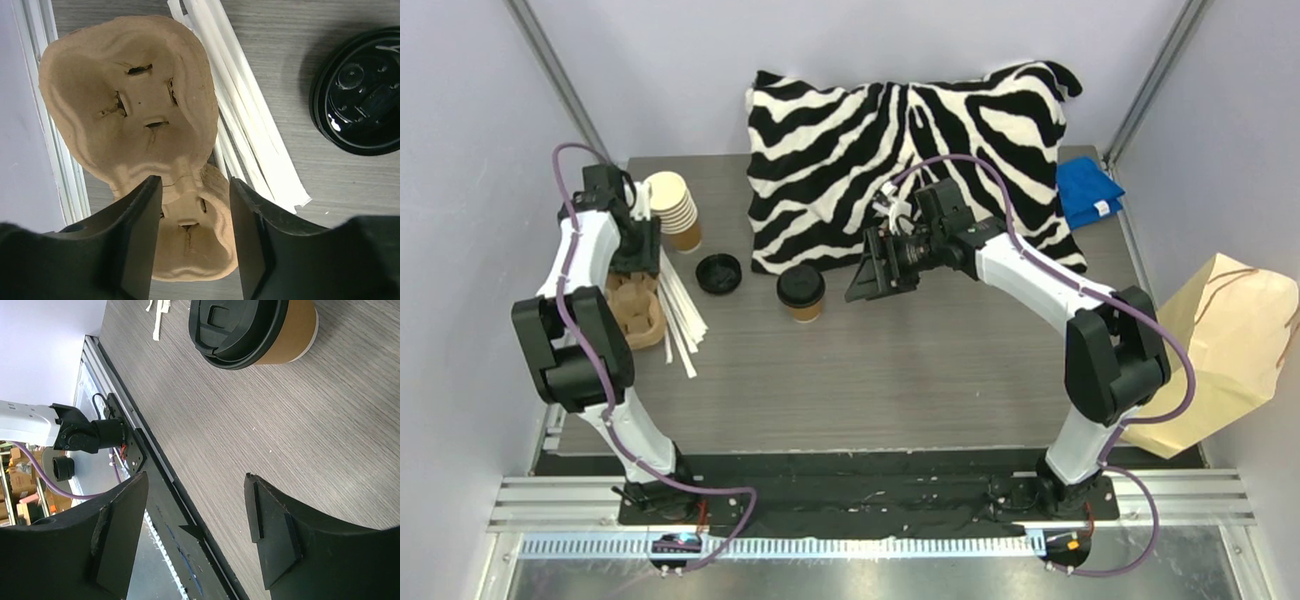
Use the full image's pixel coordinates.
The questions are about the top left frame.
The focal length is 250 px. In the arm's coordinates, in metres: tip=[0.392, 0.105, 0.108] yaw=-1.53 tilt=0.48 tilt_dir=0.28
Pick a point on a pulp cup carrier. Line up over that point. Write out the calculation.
Pulp cup carrier: at (125, 94)
Spot straight below the gripper: (198, 165)
Offset right in the picture ≈ -0.060 m
Offset up in the picture ≈ 0.041 m
Picture right, in the arm's axes = (cos(yaw), sin(yaw)) = (cos(-1.53), sin(-1.53)) = (0.041, -0.999)
Picture up, in the arm's axes = (-sin(yaw), cos(yaw)) = (0.999, 0.041)
Move = offset right · picture right + offset up · picture up = -0.060 · (0.041, -0.999) + 0.041 · (0.999, 0.041) = (0.038, 0.062) m
New position = tip + move = (0.392, 0.105) + (0.038, 0.062) = (0.430, 0.167) m
Length of the move = √(0.038² + 0.062²) = 0.073 m
Already lined up (within 0.02 m)? 0.073 ≥ 0.02, so no
